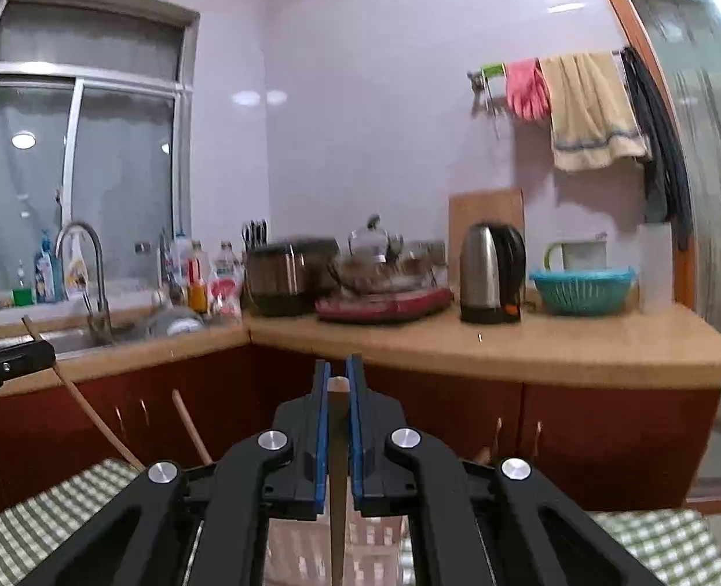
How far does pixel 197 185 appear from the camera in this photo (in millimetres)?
1422

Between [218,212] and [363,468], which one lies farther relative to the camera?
[218,212]

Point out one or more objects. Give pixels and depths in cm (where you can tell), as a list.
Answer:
- flatter brown wooden utensil (337, 528)
- translucent utensil holder (369, 557): 26.5 cm

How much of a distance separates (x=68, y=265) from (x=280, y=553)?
1313mm

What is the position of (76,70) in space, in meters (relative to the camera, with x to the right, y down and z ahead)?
(-1.217, -0.964, 0.930)

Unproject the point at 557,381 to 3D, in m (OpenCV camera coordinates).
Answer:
(0.315, 0.141, 0.489)

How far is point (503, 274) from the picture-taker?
2.457 feet

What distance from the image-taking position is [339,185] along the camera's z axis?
4.801ft

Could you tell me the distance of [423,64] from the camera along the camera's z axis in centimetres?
114.5

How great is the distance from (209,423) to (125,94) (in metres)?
1.57

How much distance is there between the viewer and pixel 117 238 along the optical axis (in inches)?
51.11

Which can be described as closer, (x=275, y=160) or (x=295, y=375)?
(x=295, y=375)

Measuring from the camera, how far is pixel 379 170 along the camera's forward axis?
1.34 m

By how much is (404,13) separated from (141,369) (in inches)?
62.60

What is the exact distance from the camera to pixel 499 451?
1.889 ft

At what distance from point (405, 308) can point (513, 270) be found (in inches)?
11.04

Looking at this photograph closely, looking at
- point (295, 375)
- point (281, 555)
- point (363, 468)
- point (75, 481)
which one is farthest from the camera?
point (295, 375)

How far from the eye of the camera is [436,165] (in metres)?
1.19
